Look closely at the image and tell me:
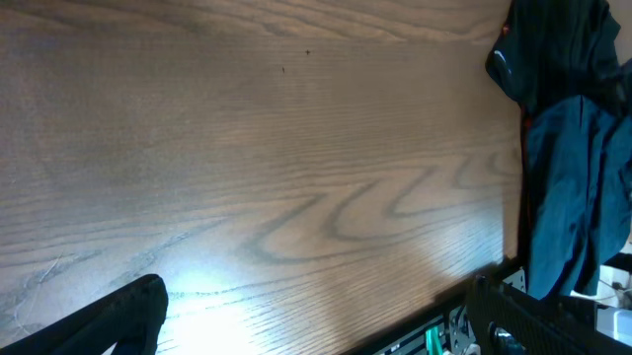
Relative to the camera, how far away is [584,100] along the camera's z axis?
0.623m

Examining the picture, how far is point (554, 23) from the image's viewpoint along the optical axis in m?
0.597

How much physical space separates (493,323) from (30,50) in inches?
13.31

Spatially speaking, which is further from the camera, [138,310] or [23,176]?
[23,176]

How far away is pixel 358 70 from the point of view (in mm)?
401

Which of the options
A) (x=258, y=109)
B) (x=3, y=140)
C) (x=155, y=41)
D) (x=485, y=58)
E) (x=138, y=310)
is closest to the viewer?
(x=138, y=310)

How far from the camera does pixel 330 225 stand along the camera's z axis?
0.384 metres

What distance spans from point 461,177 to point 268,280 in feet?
1.125

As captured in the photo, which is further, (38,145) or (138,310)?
(38,145)

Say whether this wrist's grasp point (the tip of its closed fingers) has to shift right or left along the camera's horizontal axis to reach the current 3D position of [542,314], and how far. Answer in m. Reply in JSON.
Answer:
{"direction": "right", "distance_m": 0.049}

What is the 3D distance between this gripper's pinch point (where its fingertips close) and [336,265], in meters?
0.304

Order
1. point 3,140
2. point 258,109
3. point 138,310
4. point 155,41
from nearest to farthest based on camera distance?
point 138,310
point 3,140
point 155,41
point 258,109

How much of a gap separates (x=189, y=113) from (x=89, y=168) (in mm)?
94

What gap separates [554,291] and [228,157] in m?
0.655

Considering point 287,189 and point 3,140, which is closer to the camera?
point 3,140

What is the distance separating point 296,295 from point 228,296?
0.257 feet

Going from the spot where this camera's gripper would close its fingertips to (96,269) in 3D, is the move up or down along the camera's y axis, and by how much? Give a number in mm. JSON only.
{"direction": "down", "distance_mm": 43}

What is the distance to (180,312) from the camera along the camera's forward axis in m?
0.301

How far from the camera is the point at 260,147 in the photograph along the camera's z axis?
338mm

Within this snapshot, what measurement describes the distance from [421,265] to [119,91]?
16.69 inches

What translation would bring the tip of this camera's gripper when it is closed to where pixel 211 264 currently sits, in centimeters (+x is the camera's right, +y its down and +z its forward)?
(-10.4, 5.2, 21.9)

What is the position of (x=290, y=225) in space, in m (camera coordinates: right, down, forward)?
(-0.031, 0.053, 0.358)

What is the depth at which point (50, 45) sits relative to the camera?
0.815ft

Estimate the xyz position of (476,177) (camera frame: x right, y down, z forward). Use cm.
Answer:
(26.0, 0.0, 52.6)

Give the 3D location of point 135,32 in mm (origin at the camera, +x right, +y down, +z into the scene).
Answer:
(-159, -127, 277)

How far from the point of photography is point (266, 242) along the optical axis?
13.50 inches

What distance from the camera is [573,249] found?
2.059 ft
